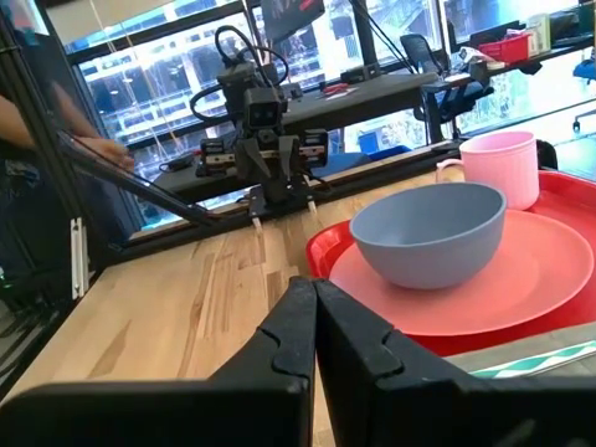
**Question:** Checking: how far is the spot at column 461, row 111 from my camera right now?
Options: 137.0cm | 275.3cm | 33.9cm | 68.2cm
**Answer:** 275.3cm

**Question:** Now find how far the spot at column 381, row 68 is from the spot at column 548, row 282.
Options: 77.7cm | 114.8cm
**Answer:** 114.8cm

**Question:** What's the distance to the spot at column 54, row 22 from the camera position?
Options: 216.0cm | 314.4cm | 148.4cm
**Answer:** 314.4cm

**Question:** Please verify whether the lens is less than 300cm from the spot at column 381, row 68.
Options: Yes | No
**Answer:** Yes

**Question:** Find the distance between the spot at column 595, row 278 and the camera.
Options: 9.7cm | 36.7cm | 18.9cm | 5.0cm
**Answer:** 36.7cm

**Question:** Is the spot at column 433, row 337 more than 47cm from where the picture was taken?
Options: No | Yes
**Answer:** No

